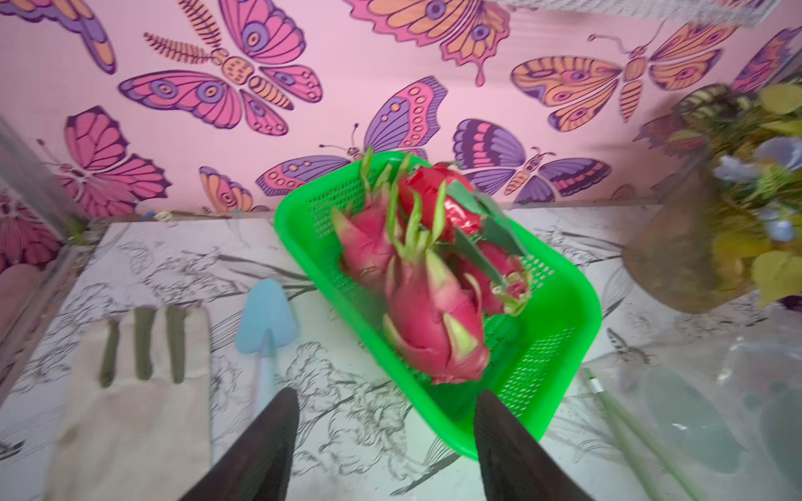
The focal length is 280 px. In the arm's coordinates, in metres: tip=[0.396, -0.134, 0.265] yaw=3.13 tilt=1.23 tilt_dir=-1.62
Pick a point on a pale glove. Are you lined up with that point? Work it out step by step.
Pale glove: pixel (130, 412)
Going straight down, the gripper lands at: (361, 486)
Offset right in the image ≈ -0.241 m
Offset up in the image ≈ 0.053 m
Image right, in the arm's axes = (cos(yaw), sin(yaw)) = (cos(3.13), sin(3.13)) = (-1.000, 0.012)
Image up, in the arm's axes = (-sin(yaw), cos(yaw)) = (-0.012, -1.000)
Move = offset right · image right + offset up · image up = -0.241 · (-1.000, 0.012) + 0.053 · (-0.012, -1.000) = (0.240, -0.056) m
Goal = tip + move = (0.396, -0.134) + (0.240, -0.056) = (0.636, -0.190) m
Distance to move = √(0.240² + (-0.056)²) = 0.246 m
Lined up (within 0.02 m)? 0.246 ≥ 0.02, so no
